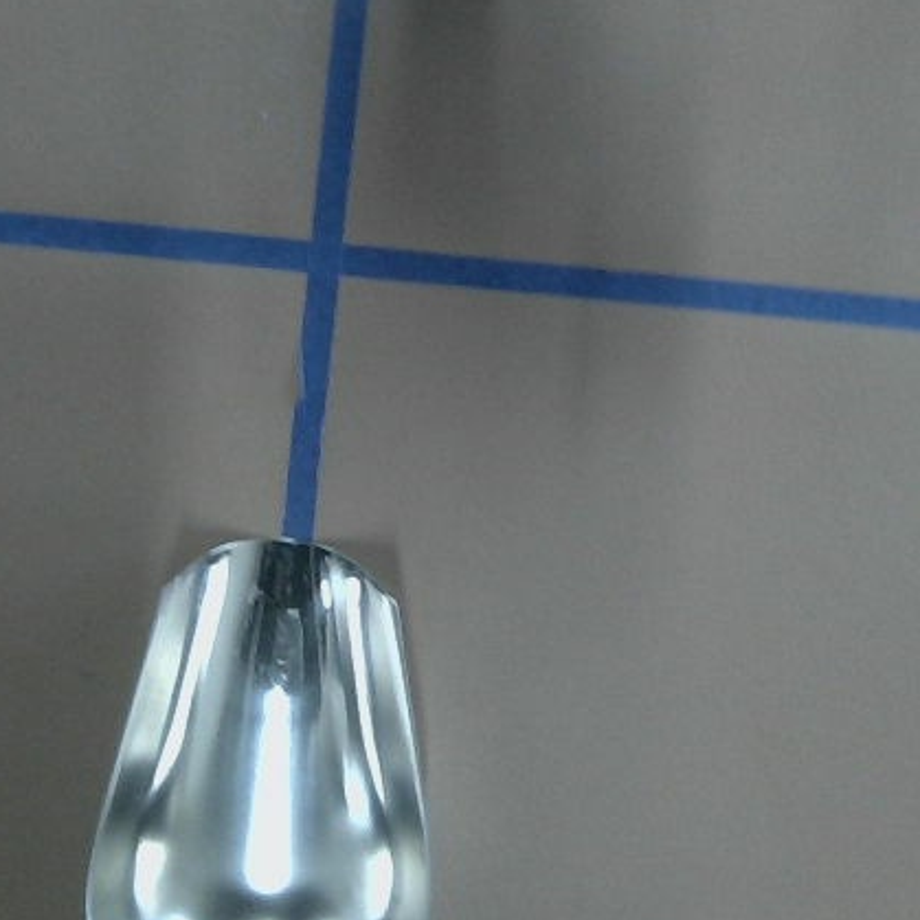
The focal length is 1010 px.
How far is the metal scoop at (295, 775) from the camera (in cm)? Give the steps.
Real span ≈ 9.1 cm
Edge pixels: (113, 775), (418, 775)
Apparent span = 418 - 113 = 305 px
Distance from the camera = focal length · real span / apparent span = 1010 · 9.1 / 305 = 30.1 cm
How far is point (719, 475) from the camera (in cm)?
32.3
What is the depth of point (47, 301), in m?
0.31
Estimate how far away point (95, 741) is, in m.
0.32
